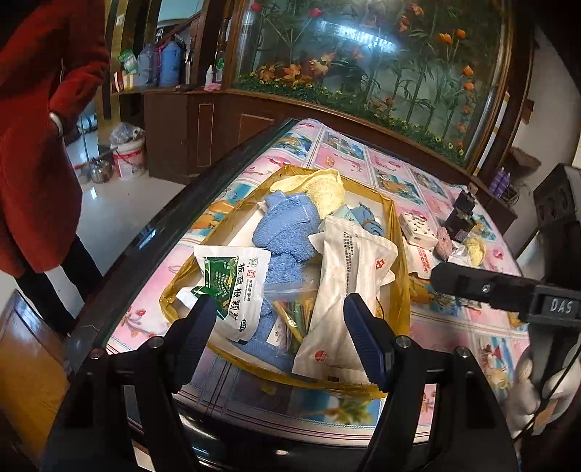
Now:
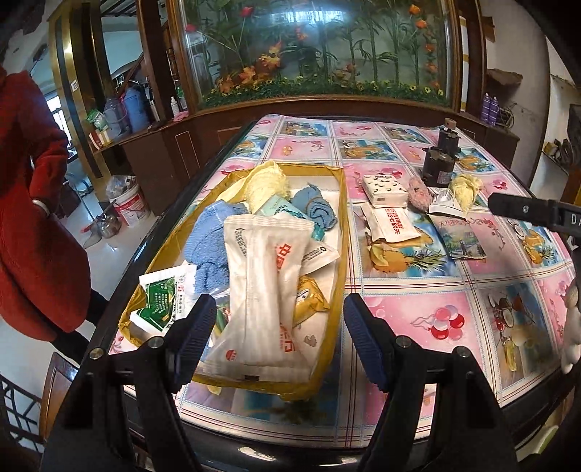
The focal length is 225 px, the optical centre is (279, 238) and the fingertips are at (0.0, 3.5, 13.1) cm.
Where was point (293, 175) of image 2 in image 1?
[348, 190]
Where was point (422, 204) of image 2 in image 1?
[446, 253]
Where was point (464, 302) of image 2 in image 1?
[465, 340]
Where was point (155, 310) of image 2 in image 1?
[218, 293]
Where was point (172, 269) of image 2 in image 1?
[236, 249]
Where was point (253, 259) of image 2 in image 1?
[364, 266]
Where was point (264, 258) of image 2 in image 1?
[372, 269]
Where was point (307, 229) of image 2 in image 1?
[393, 250]
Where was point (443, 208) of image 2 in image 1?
[459, 261]
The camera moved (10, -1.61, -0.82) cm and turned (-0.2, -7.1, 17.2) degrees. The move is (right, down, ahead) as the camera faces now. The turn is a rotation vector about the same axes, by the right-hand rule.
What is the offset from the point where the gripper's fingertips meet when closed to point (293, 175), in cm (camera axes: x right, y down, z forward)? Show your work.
Match in image 1: (348, 190)
Lens distortion: small
Without the rotation = (348, 190) rotated by (0.2, 7.1, -17.2) degrees = (361, 164)
Parallax in x = 361 - 293 = 68 px
Pixels from centre = 361 - 279 = 82 px
Depth = (focal length · move right - pixels from centre · move ahead) / parallax = (225 · 10 - 82 · (-0.82)) / 68 = (2250 - (-67.24)) / 68 = 2317.24 / 68 = 34.1 cm
Right of the camera ≈ 2.3 cm
Down from the camera ≈ -9.8 cm
Offset = (right, down, depth) - fingertips = (2.3, -9.8, 34.1) - (0.0, 3.5, 13.1) = (2.3, -13.3, 21.0) cm
Between the fingers? no
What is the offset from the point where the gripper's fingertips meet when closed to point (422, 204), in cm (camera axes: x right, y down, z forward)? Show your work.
Match in image 1: (446, 253)
Lens distortion: too large to triangulate
Depth by eye ≈ 26.3 cm
Right of the camera ≈ 19.9 cm
Down from the camera ≈ -4.6 cm
Offset = (right, down, depth) - fingertips = (19.9, -4.6, 26.3) - (0.0, 3.5, 13.1) = (19.9, -8.1, 13.2) cm
Between the fingers? no
